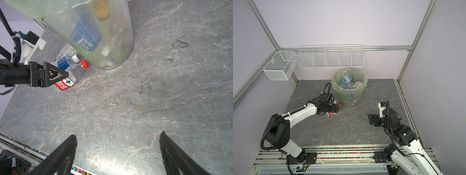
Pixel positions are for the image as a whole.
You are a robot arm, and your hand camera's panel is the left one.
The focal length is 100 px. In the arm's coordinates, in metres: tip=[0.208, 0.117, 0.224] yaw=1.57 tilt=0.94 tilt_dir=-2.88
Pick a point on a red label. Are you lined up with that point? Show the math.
Red label: pixel (67, 81)
Spot straight below the gripper: (142, 134)
Gap right in the picture: about -0.286 m
Gap up in the picture: about 0.188 m
Picture right, in the arm's axes = (cos(yaw), sin(yaw)) = (cos(1.57), sin(1.57)) = (0.001, 1.000)
Picture up, in the arm's axes = (-sin(yaw), cos(yaw)) = (-1.000, 0.001)
Move = gap right * picture right + gap up * picture up = -0.286 * (0.001, 1.000) + 0.188 * (-1.000, 0.001) = (-0.188, -0.286) m
Goal = tip + move = (0.208, 0.117) + (-0.188, -0.286) = (0.020, -0.169) m
Length of the move = sqrt((-0.188)^2 + (-0.286)^2) = 0.342 m
Lined up (within 0.02 m)? 0.342 >= 0.02, so no
